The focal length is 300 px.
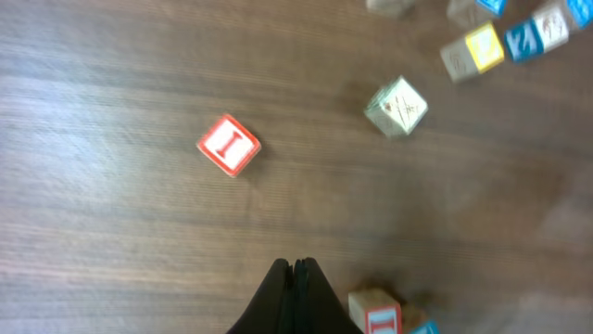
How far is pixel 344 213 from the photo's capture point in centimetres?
24.6

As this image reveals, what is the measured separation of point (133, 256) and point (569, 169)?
401 mm

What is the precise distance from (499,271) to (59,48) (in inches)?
15.81

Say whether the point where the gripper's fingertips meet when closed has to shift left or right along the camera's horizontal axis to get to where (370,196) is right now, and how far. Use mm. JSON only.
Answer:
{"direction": "right", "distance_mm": 62}

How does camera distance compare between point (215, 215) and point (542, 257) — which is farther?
point (542, 257)

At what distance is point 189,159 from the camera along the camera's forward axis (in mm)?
221

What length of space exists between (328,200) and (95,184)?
170mm

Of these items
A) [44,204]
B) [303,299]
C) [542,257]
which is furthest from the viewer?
[542,257]

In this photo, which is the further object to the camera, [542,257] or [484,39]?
[542,257]

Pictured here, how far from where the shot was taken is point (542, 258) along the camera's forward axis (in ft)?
0.95

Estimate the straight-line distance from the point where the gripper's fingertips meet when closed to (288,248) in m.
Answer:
0.14

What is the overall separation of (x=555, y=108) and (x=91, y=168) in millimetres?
412

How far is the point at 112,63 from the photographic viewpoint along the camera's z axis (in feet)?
0.69

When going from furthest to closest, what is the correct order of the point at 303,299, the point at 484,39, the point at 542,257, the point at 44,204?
the point at 542,257, the point at 484,39, the point at 44,204, the point at 303,299

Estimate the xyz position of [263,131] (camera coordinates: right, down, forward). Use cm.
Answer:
(-2.6, -2.8, 23.3)

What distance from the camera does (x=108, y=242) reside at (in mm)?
209

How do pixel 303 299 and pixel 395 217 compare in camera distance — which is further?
pixel 395 217

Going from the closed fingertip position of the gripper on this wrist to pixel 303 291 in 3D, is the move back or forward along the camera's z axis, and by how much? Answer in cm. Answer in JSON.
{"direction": "back", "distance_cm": 2.4}

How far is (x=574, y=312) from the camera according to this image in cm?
29.7

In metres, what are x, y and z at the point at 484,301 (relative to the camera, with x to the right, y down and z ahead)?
(0.172, 0.123, 0.274)

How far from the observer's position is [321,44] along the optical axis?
9.58 inches

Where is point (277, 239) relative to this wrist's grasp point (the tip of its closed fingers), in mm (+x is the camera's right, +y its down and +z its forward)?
(-14, 22, 139)

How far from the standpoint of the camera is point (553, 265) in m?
0.29

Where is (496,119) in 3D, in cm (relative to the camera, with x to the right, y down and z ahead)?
(18.6, -4.5, 27.8)

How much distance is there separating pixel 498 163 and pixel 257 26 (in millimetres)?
248

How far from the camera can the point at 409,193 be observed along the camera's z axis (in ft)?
0.85

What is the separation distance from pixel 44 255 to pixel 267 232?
0.15 meters
